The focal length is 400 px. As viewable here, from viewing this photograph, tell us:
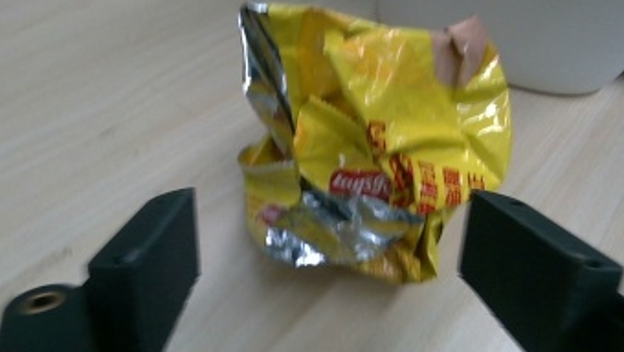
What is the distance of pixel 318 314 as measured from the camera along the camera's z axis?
0.172 metres

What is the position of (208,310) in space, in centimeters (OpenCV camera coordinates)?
(-4.5, 5.8, 16.9)

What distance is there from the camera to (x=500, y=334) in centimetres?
17.2

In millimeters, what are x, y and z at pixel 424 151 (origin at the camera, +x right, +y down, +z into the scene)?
(41, -9, 149)

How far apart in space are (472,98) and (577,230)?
108 millimetres

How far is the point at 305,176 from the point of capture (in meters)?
0.146

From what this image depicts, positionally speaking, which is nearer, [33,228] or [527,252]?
[527,252]

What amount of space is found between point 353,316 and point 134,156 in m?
0.144

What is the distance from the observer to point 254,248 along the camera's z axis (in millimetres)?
189

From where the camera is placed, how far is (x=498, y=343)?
0.170 metres

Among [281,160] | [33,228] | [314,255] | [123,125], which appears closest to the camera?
[314,255]

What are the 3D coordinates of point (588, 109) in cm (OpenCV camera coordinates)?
(18.2, -4.4, 27.1)

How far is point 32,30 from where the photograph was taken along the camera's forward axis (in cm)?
28.8

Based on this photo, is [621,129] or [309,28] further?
[621,129]

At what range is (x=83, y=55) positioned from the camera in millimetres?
271

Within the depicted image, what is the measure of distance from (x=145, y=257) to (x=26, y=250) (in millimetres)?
153

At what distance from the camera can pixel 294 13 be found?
0.153 metres

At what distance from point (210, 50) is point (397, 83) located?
183 mm

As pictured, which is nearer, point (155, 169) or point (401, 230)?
point (401, 230)

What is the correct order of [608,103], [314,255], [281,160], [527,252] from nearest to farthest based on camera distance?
[527,252]
[314,255]
[281,160]
[608,103]

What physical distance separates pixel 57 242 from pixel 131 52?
5.99 inches

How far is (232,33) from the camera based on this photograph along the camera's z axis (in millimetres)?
298

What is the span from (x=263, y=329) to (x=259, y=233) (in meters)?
0.047
